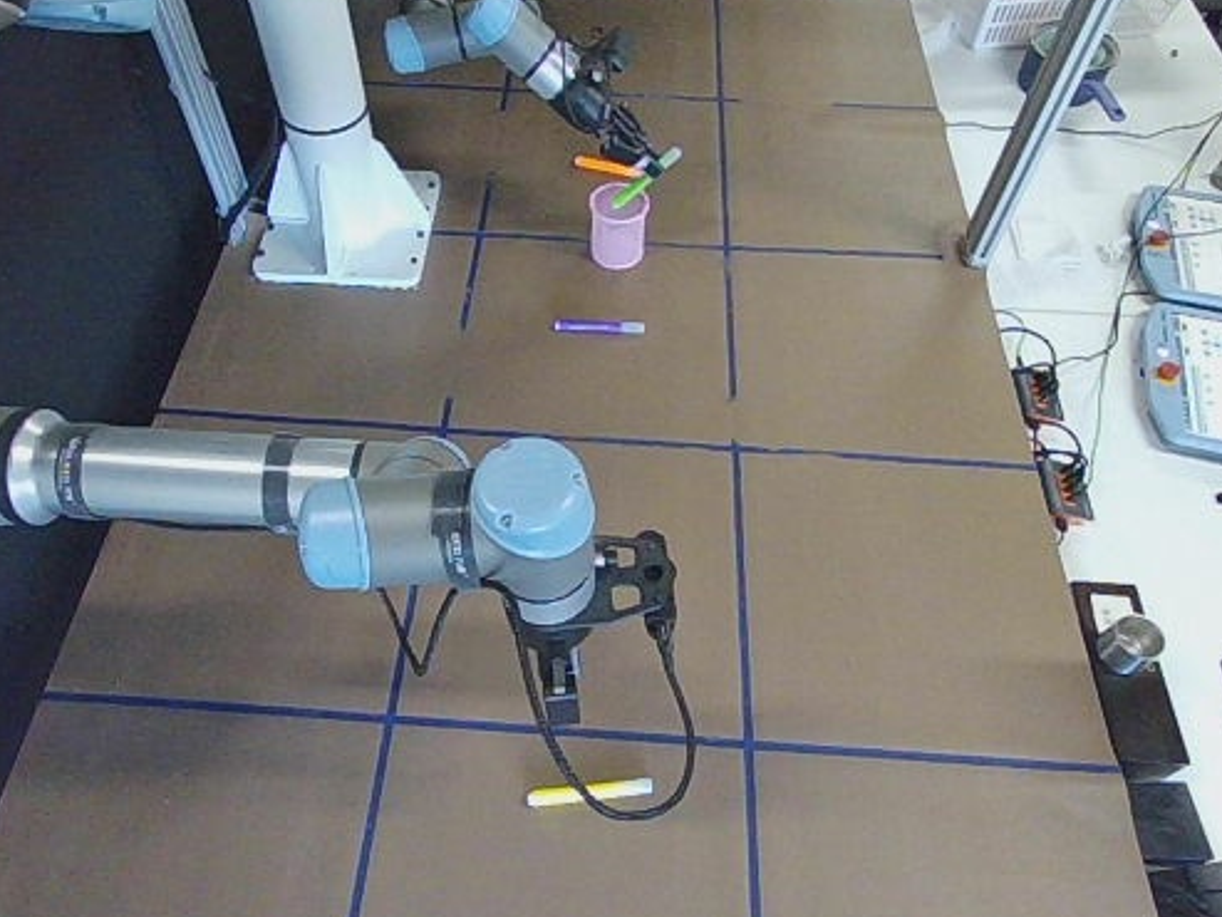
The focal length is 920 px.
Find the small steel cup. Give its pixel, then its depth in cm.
(1134, 643), 109.5 cm
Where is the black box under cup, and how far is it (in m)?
(1143, 719), 1.062 m
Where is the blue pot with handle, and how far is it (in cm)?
(1094, 90), 176.7 cm
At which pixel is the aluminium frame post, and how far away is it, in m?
(1032, 137), 1.244 m
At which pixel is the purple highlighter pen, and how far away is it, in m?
(563, 325), 1.357 m
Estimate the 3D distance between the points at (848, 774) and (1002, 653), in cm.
25.0
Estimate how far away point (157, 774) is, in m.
0.987
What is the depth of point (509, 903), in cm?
91.5
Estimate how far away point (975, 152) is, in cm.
177.0
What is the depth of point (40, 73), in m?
1.067
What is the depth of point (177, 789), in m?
0.979
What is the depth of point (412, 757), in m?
1.001
